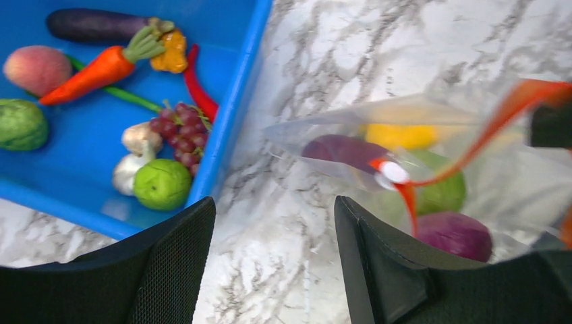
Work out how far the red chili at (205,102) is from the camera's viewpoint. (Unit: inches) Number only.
15.4

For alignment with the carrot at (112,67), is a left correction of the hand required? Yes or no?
Yes.

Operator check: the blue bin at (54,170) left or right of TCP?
left

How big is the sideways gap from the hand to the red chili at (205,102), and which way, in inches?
4.0 to the left

